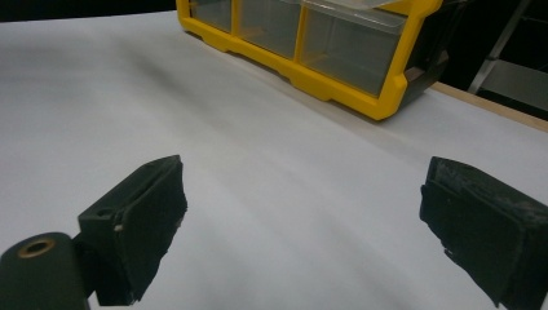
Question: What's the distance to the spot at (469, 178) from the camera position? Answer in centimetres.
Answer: It's 6.8 centimetres away.

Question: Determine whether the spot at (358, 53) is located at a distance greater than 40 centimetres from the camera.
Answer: no

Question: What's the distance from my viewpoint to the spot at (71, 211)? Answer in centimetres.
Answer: The spot at (71, 211) sits about 18.2 centimetres away.

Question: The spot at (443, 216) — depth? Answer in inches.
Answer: Roughly 3.0 inches.

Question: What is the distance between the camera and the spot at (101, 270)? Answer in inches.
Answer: The spot at (101, 270) sits about 2.4 inches away.

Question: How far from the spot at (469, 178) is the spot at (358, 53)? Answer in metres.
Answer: About 0.251 metres.

